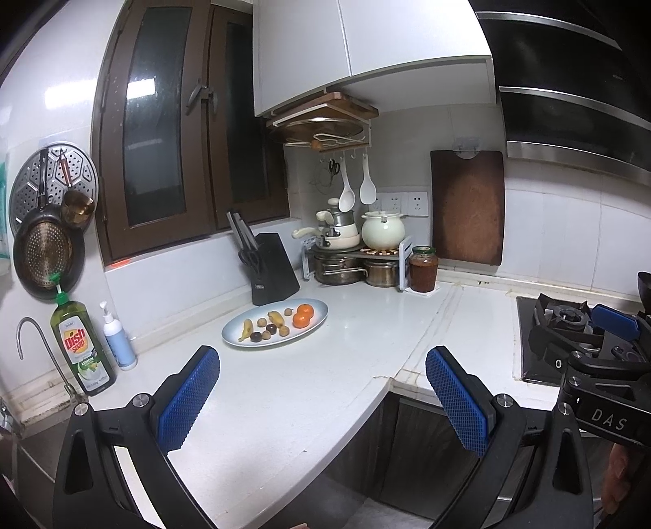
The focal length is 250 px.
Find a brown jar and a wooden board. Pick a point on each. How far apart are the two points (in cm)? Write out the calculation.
Brown jar: pixel (423, 261), depth: about 77.1 cm
Wooden board: pixel (466, 188), depth: about 71.1 cm
Gap in the image plane: about 29.9 cm
Depth gap = 77.1 - 71.1 = 6.0 cm
Straight-line distance = sqrt(gap in the image plane^2 + depth gap^2) = sqrt(29.9^2 + 6.0^2) = 30.5 cm
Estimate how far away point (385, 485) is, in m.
0.618
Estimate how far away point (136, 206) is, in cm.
55.5
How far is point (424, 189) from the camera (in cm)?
83.2
